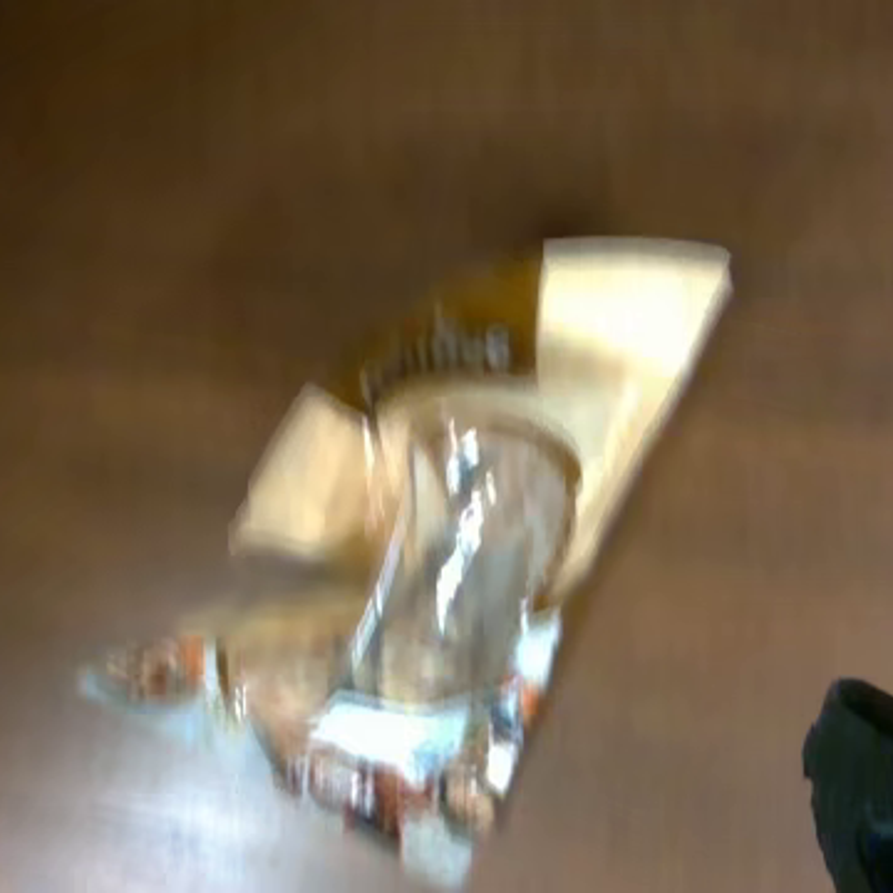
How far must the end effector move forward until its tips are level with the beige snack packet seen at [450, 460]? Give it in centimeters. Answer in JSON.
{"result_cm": 13.4}
